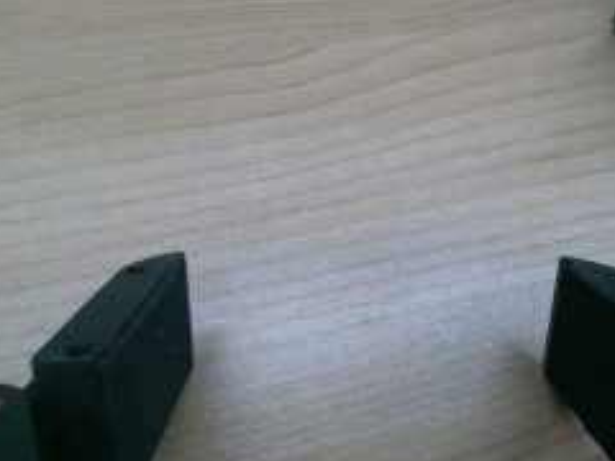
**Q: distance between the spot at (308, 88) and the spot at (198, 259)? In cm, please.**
roughly 5.5 centimeters

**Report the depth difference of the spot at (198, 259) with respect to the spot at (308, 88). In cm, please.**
roughly -2.6 centimeters

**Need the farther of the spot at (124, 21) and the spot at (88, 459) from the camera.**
the spot at (124, 21)

